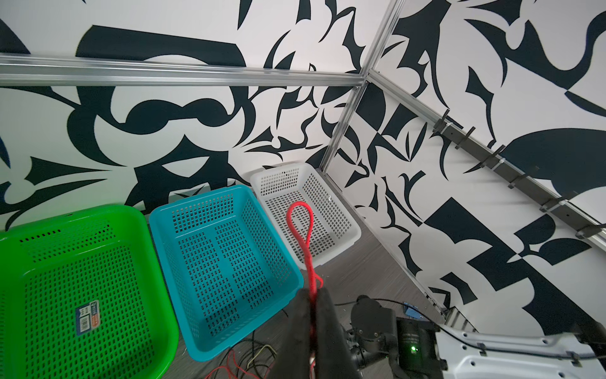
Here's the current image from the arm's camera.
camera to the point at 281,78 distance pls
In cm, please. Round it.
55 cm.
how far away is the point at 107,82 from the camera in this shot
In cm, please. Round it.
It's 36 cm away.
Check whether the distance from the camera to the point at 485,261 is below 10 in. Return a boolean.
false
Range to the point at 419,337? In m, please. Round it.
Approximately 0.35 m.
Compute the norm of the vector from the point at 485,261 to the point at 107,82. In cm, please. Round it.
Straight line: 100 cm.
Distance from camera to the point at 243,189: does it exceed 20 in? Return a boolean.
true
